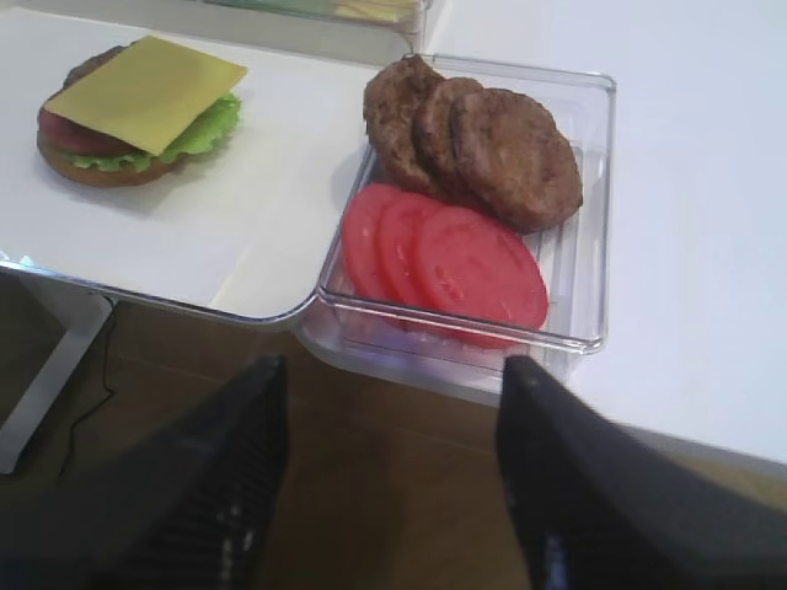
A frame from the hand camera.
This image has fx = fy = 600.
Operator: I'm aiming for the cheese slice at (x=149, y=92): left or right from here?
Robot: Left.
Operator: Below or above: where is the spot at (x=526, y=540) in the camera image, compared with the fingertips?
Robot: Below.
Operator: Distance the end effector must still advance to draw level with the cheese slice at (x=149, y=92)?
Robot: 10.8in.
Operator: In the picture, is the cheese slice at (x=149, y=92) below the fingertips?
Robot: No.
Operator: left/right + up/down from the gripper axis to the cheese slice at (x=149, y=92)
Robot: 5.8in to the left; 1.5in up.
